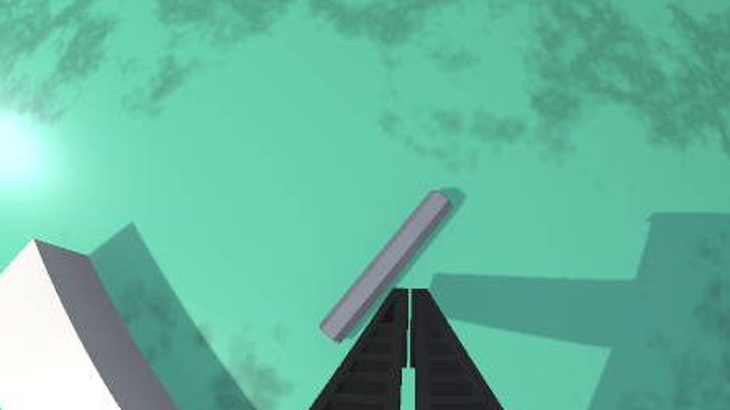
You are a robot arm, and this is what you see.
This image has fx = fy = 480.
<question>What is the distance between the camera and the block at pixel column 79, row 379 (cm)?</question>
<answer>12.2</answer>
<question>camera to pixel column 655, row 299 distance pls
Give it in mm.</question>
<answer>143</answer>
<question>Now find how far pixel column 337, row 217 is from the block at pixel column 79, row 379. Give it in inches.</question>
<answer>4.0</answer>
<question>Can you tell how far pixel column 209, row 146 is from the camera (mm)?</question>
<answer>173</answer>
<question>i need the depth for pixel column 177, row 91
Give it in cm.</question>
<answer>18.1</answer>
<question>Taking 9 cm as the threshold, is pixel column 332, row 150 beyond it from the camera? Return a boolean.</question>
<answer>true</answer>
